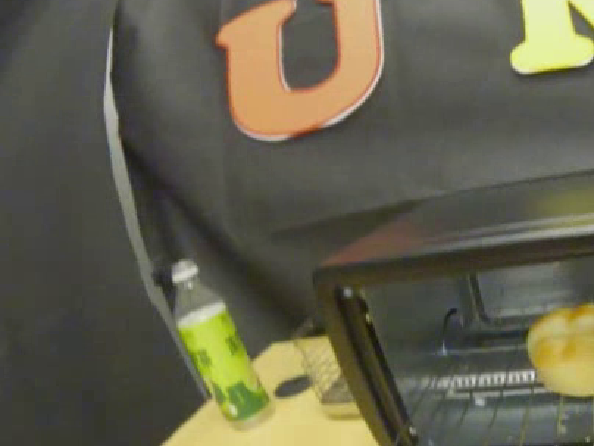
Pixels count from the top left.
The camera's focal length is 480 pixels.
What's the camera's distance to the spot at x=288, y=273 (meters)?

approximately 0.752 m

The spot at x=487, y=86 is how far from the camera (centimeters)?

approximately 60.1 cm

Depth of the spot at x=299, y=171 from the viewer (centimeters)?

approximately 73.4 cm

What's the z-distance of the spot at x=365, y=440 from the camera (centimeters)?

approximately 38.4 cm

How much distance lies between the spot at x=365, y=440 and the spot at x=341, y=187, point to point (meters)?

approximately 0.412 m

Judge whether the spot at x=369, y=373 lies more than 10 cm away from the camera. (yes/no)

yes

